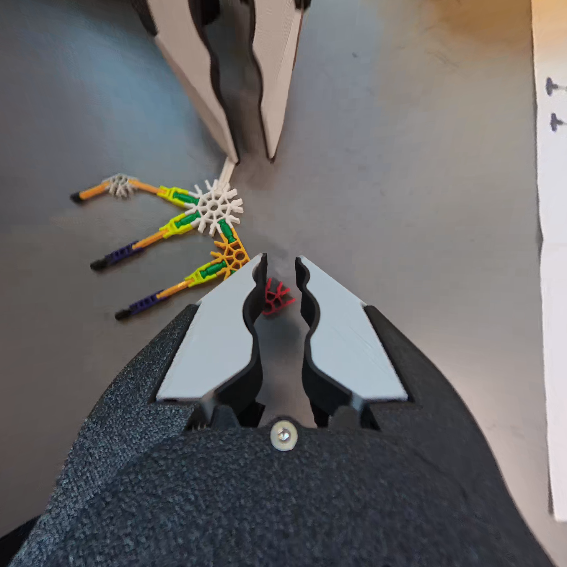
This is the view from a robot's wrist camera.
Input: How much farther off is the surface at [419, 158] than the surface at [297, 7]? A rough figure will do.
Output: about 7 cm
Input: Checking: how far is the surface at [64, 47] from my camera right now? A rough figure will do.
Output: about 17 cm
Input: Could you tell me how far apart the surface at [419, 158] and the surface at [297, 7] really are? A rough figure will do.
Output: about 12 cm
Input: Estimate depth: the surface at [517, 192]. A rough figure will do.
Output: about 18 cm
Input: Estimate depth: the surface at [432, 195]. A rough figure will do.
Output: about 17 cm
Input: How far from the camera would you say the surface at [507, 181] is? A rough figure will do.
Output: about 18 cm
